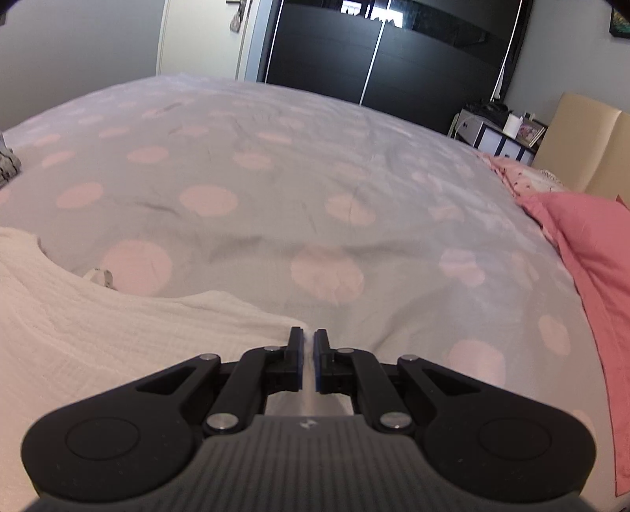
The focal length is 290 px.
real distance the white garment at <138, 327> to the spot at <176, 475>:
14.0cm
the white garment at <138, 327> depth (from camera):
15.4cm
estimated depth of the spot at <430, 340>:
24.5cm
